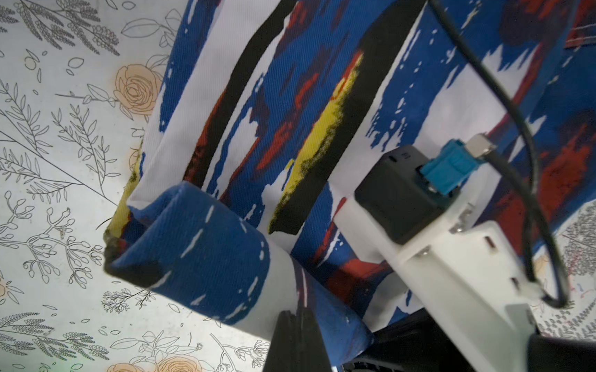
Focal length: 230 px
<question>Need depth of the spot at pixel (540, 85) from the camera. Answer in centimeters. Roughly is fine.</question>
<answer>about 15 centimeters</answer>
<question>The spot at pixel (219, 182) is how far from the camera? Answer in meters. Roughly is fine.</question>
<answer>about 0.14 meters</answer>
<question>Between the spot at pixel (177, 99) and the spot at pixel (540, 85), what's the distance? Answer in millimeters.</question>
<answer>about 220 millimeters</answer>
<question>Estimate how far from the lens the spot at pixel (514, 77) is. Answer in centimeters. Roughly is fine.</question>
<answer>about 15 centimeters</answer>
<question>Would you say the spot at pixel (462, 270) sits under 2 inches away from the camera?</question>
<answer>no</answer>
